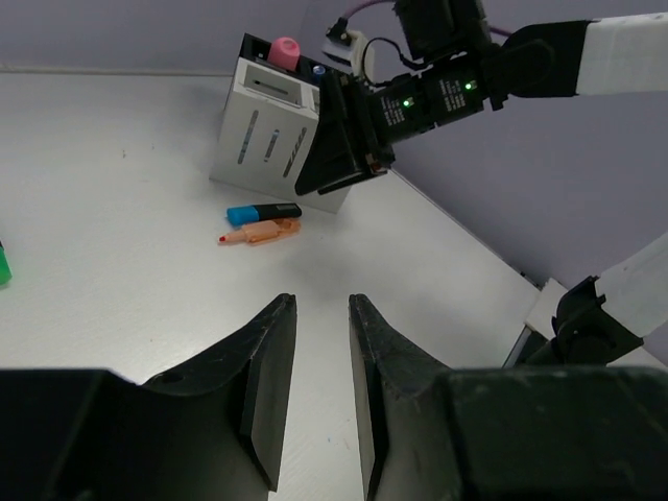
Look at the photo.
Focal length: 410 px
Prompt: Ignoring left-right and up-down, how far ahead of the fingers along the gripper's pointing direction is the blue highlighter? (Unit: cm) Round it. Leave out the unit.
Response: 26

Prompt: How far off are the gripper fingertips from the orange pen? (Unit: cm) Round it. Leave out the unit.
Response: 35

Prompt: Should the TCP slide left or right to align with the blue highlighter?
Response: left

